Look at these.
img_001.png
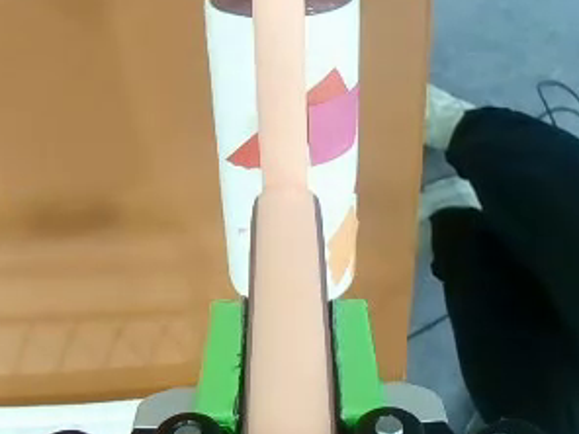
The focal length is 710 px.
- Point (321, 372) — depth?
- 12.3cm
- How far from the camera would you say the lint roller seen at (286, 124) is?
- 15.8cm
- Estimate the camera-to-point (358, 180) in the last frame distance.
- 36.4cm
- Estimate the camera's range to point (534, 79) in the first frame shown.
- 134.5cm
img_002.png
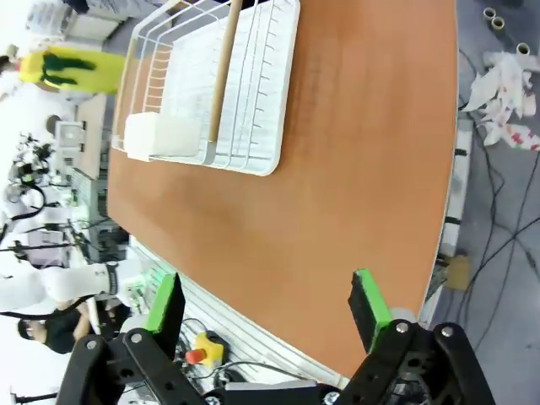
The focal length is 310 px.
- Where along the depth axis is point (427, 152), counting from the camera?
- 31.9cm
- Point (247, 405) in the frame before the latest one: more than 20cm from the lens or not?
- No
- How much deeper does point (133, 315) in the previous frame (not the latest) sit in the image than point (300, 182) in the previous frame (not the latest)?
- 20.4cm
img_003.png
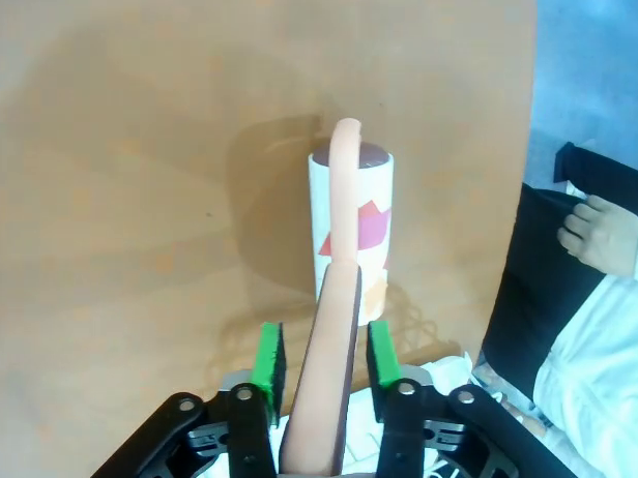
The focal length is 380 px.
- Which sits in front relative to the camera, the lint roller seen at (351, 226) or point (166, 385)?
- The lint roller seen at (351, 226)
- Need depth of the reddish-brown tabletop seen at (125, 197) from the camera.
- 17.7cm
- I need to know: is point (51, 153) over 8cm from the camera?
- Yes
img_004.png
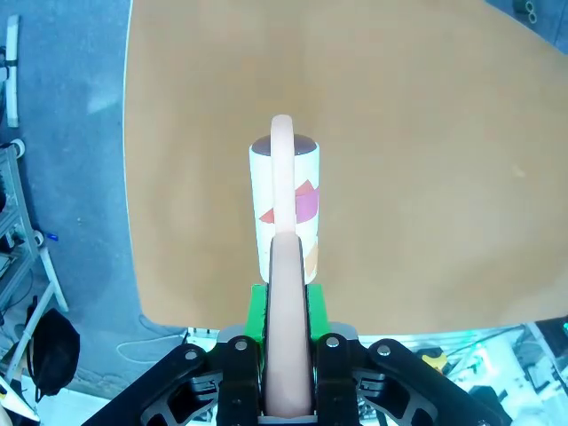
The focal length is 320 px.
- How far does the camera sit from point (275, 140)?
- 16.3cm
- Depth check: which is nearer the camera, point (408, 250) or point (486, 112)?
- Point (486, 112)
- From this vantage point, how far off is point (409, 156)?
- 39.5cm
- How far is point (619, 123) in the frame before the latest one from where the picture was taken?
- 175.2cm
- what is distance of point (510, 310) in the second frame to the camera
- 83.8cm
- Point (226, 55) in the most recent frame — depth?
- 31.7cm
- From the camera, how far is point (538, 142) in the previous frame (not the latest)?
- 151.1cm
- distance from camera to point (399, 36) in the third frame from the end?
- 33.0cm
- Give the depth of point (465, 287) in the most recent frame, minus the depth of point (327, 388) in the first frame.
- 41.7cm
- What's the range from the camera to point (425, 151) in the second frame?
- 32.0cm
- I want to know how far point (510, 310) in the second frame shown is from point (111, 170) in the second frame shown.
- 164.9cm
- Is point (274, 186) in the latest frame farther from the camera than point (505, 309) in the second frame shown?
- No
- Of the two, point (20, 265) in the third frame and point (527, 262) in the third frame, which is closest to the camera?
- Point (20, 265) in the third frame
